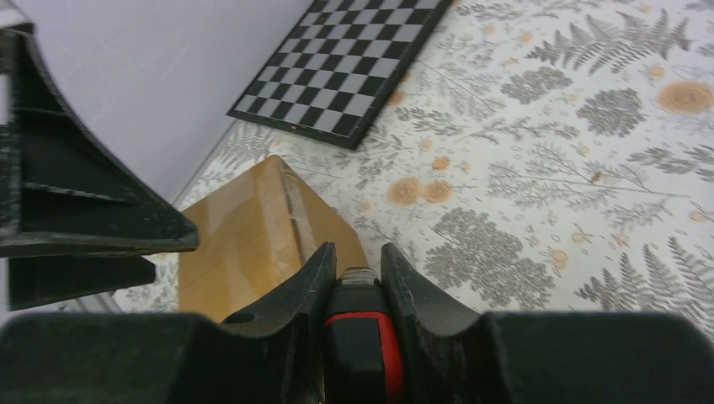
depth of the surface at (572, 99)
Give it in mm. about 398mm
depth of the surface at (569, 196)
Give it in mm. about 350mm
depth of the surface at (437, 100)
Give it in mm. about 483mm
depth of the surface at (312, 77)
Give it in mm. about 596mm
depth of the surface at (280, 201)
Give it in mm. about 284mm
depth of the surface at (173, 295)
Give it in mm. about 524mm
